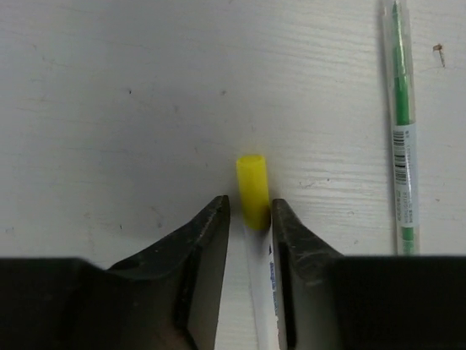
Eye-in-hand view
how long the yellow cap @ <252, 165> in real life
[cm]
The longest measurement of the yellow cap @ <252, 165> is around 3.3cm.
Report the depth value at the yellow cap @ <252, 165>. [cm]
The camera sees the yellow cap @ <252, 165> at a depth of 13.6cm.
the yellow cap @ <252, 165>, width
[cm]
The span of the yellow cap @ <252, 165> from edge to edge is 1.2cm.
